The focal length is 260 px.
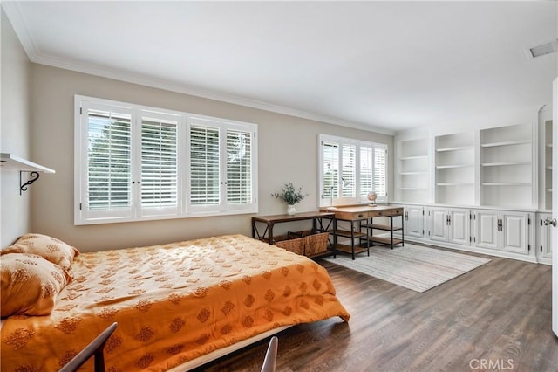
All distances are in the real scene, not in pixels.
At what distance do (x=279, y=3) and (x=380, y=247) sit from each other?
4580 mm

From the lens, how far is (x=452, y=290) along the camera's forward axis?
3053 mm

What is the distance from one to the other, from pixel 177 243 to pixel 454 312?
9.95ft

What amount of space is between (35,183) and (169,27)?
200 cm

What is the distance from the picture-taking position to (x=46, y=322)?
53.5 inches

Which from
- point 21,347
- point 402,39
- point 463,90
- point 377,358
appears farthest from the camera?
point 463,90

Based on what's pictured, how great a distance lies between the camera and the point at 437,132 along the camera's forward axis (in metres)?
5.40

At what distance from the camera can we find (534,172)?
4.23m

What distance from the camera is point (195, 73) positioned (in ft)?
9.75

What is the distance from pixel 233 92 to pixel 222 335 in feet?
9.60

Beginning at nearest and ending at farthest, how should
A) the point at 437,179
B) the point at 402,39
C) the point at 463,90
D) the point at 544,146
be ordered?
the point at 402,39 < the point at 463,90 < the point at 544,146 < the point at 437,179

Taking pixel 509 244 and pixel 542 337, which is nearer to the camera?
pixel 542 337

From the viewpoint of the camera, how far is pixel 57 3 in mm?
1851

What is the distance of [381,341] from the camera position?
205 centimetres

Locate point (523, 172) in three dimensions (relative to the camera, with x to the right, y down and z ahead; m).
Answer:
(4.33, -0.24, 4.59)

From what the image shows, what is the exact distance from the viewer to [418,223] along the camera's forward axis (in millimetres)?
5586

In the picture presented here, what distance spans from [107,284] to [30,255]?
1.67 feet

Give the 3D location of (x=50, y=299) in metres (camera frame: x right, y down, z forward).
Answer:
(-1.29, 0.64, 1.46)

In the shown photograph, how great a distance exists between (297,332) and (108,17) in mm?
2925

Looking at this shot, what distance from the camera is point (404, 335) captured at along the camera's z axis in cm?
212

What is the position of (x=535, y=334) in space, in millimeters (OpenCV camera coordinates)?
(2105, 1211, 2125)

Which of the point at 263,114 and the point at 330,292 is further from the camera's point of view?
the point at 263,114
